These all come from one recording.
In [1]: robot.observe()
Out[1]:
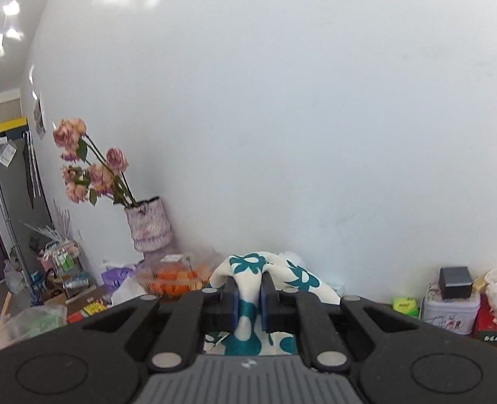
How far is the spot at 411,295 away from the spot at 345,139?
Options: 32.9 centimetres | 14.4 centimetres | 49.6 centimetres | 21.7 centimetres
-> 32.9 centimetres
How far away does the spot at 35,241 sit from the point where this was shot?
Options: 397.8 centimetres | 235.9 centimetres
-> 235.9 centimetres
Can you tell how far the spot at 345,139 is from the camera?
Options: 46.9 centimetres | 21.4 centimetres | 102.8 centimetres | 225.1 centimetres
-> 46.9 centimetres
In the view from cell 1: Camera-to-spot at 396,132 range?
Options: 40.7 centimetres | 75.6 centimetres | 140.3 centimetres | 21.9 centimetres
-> 40.7 centimetres
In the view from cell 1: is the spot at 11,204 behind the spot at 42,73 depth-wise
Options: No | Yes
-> Yes
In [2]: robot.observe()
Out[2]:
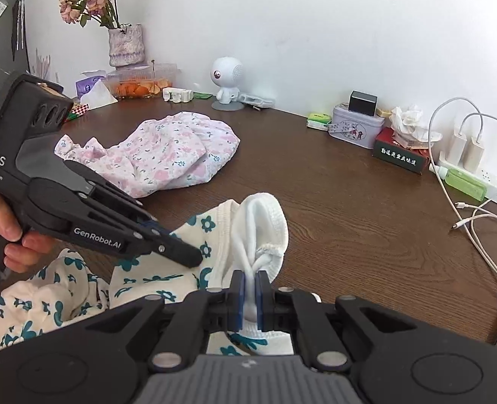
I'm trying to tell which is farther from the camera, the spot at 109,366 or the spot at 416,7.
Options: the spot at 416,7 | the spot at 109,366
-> the spot at 416,7
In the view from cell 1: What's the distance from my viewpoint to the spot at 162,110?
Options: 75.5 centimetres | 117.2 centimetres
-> 75.5 centimetres
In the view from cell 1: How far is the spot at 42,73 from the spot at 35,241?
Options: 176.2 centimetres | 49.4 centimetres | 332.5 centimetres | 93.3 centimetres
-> 176.2 centimetres
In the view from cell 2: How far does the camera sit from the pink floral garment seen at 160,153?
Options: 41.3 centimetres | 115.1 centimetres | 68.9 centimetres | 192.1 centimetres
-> 41.3 centimetres
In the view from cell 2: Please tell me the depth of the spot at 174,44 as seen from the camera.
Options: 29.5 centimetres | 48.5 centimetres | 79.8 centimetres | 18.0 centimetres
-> 79.8 centimetres
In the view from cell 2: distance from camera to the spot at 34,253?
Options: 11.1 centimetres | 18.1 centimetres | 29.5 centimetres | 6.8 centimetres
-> 18.1 centimetres
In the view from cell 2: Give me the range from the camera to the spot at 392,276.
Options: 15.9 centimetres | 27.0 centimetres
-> 27.0 centimetres
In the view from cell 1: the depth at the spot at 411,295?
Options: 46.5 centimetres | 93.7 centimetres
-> 46.5 centimetres
